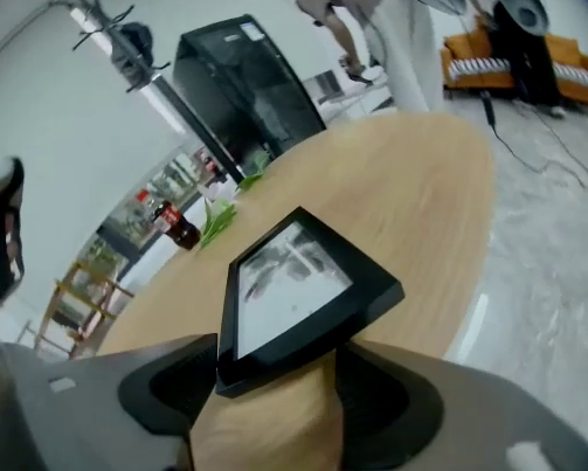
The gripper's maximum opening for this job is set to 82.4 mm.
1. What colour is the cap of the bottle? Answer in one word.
Red
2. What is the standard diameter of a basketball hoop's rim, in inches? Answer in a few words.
18 inches
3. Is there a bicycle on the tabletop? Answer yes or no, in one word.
No
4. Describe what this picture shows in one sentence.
A gripper is at a black-framed picture on a light wooden table, with a bottle, green leaves and a sofa in the bright room behind.
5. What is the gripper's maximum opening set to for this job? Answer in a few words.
82.4 mm
6. Is it the table near [420, 194] or the spot at pixel [171, 296] that's farther from the camera?
The spot at pixel [171, 296].
